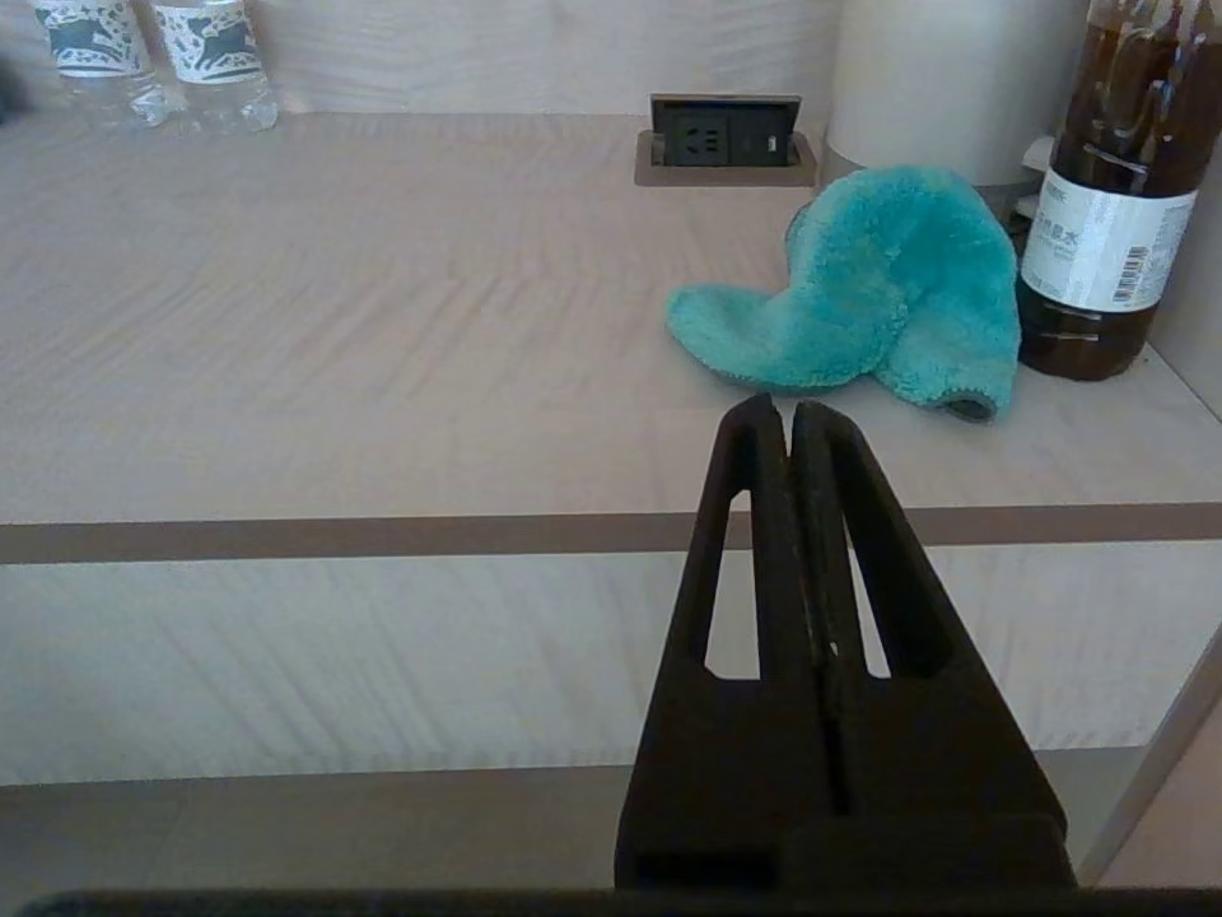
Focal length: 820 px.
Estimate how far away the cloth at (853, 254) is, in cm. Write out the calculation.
True span: about 10.3 cm
Edges: (835, 387), (865, 170)
Apparent span = sqrt((865 - 835)^2 + (387 - 170)^2) = 219 px
Depth = focal length * true span / apparent span = 820 * 10.3 / 219 = 38.6 cm
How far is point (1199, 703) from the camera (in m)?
0.41
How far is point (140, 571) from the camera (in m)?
0.31
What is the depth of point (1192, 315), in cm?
37.7
